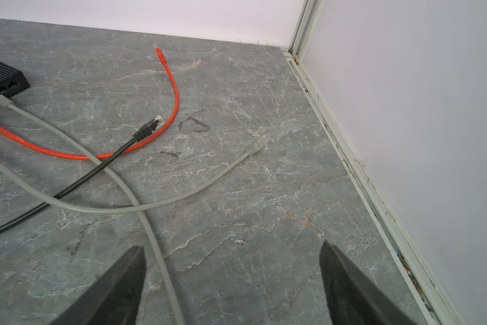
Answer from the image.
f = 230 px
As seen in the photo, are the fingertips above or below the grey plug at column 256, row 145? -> The fingertips appear below the grey plug at column 256, row 145 in the photo.
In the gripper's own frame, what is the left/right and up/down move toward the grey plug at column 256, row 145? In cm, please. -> Go 3.9 cm right and 8.5 cm down.
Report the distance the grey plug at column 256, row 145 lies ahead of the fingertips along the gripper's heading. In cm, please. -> It's 23.1 cm.
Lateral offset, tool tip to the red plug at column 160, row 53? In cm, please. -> 13.5 cm left, more or less.
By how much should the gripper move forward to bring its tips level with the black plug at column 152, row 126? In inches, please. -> 8.1 in more.
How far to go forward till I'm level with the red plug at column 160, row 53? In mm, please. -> The red plug at column 160, row 53 is 388 mm ahead.
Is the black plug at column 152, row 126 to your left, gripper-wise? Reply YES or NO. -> YES.
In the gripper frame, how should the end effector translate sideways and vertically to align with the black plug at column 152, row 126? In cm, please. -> Shift 10.3 cm left and 4.2 cm down.
